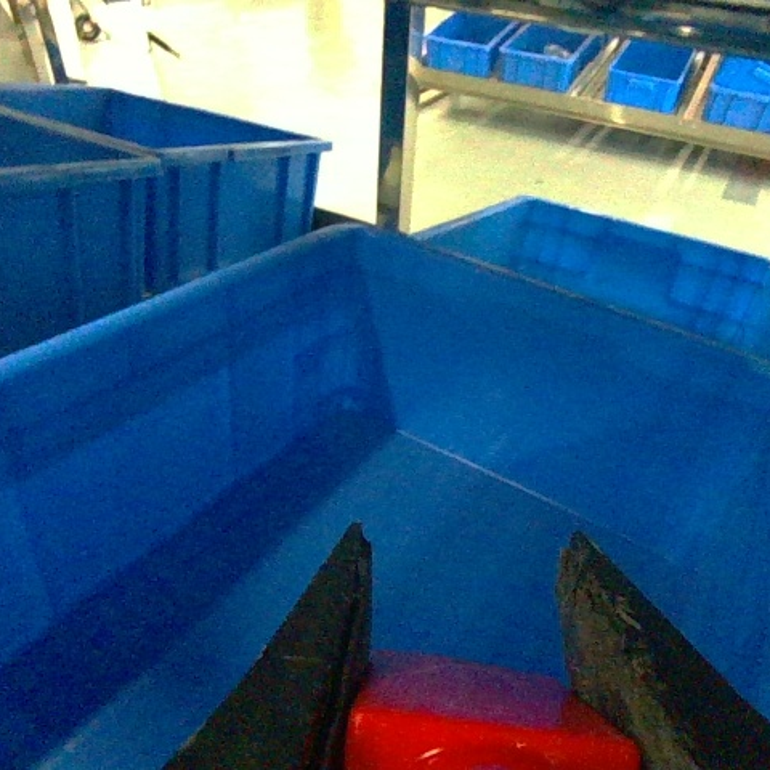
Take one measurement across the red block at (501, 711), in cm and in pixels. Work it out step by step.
True span ≈ 3.0 cm
Opposite edges: (352, 711), (592, 711)
Span in the image = 592 - 352 = 240 px
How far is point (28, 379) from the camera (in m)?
0.278
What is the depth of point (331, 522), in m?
0.449
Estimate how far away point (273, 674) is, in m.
0.068
